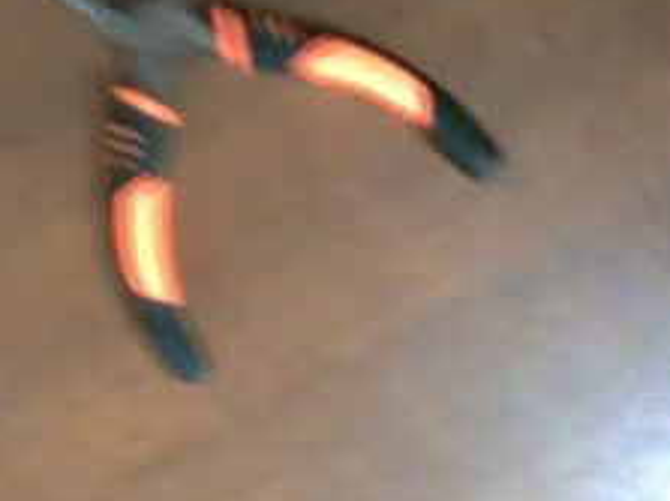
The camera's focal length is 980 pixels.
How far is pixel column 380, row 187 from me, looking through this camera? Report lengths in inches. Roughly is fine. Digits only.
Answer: 12
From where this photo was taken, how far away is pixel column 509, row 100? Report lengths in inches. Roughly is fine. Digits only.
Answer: 12
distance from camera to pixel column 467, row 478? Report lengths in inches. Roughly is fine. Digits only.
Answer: 12
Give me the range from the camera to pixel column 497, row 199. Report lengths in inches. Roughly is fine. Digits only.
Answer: 12
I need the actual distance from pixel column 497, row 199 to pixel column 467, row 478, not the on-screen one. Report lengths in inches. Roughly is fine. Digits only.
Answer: 3
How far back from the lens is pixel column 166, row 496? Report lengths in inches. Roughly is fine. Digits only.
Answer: 12
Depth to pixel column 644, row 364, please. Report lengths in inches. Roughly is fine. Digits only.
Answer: 12
